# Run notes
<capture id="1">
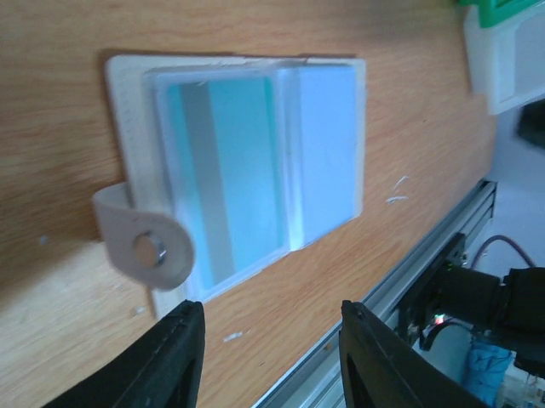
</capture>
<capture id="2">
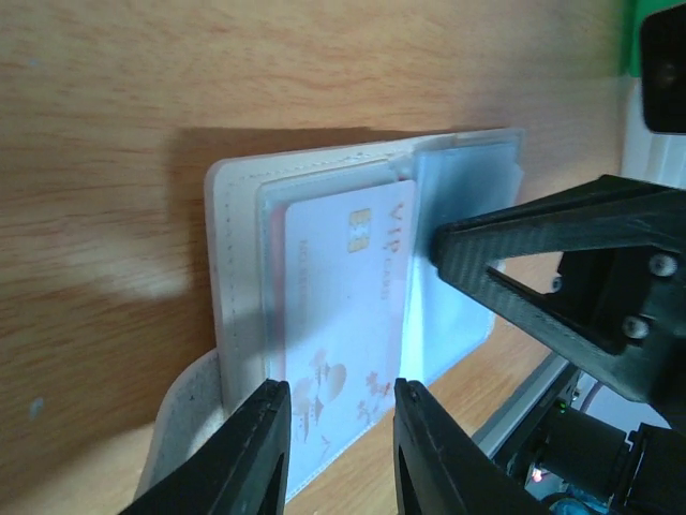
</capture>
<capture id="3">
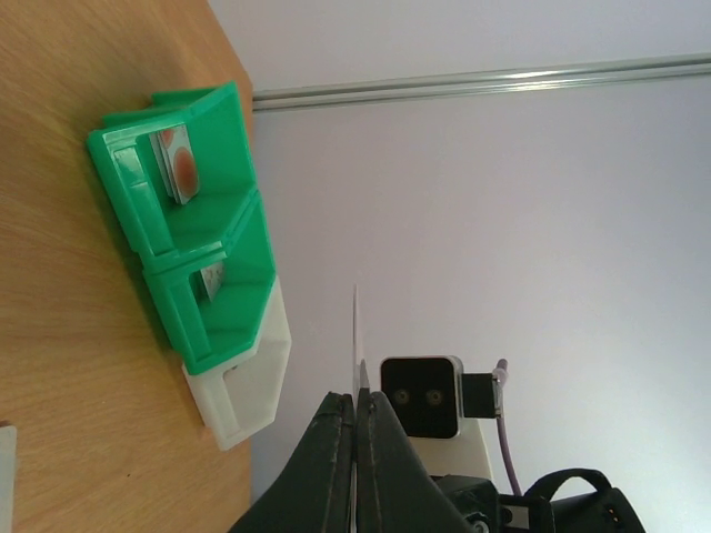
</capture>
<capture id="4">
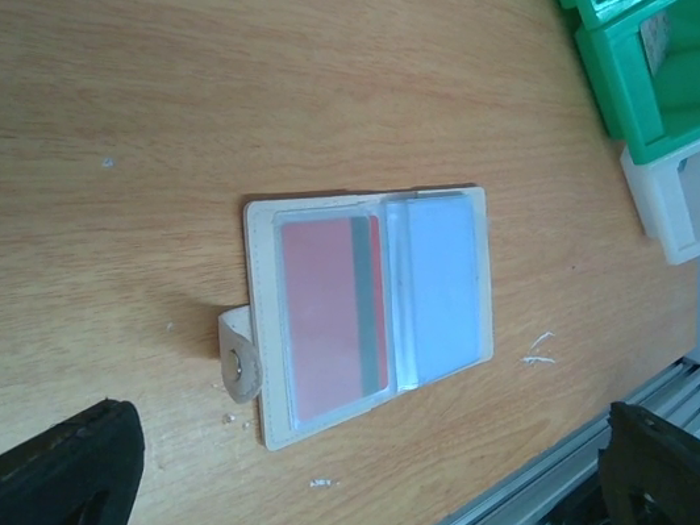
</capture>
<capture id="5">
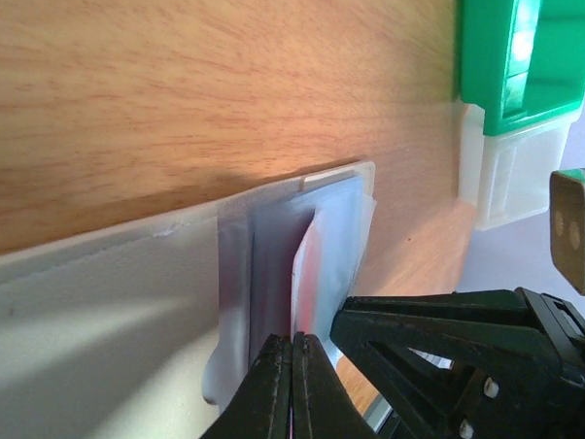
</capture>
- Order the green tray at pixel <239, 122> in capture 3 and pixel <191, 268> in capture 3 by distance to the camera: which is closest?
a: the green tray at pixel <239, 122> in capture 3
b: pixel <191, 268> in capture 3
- b
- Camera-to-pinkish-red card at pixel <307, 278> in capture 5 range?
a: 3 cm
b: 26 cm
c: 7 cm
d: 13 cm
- d
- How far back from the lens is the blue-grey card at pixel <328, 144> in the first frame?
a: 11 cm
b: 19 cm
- b
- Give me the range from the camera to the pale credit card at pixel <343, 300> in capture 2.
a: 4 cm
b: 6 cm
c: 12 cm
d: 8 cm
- c
